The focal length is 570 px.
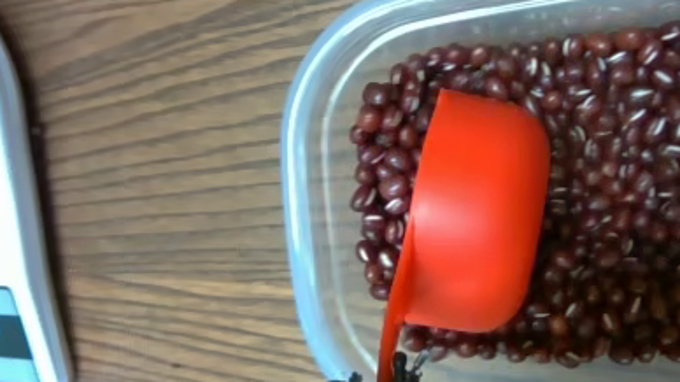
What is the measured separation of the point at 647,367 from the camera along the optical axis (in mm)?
180

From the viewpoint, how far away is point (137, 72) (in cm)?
26.3

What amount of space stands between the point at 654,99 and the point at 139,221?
0.726 feet

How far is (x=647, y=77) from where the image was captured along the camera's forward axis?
0.465 feet

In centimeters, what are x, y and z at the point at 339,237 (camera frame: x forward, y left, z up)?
(22.5, 0.0, -1.8)

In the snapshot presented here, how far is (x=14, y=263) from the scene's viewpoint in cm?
28.1

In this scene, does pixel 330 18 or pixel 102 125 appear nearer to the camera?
pixel 330 18

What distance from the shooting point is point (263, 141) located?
0.238 metres

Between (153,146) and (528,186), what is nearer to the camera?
(528,186)

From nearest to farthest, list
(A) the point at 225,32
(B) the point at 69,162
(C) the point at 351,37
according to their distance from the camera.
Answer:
(C) the point at 351,37
(A) the point at 225,32
(B) the point at 69,162

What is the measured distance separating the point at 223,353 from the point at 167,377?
3.7 centimetres

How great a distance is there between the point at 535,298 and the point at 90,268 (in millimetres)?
221

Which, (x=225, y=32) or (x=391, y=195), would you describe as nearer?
(x=391, y=195)

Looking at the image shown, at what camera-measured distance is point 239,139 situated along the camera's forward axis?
0.799ft

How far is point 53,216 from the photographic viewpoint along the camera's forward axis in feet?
0.976

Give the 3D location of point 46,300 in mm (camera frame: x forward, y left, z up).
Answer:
(288, 140, -53)

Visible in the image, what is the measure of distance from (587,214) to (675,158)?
0.088 ft

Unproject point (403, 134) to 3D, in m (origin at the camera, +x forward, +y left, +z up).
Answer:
(0.170, -0.020, 0.017)

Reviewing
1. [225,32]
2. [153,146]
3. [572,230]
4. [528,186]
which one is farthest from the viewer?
[153,146]

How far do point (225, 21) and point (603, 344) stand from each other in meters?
0.187

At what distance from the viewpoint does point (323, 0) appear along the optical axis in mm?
219

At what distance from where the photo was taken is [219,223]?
0.828 feet

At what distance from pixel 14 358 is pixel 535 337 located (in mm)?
259
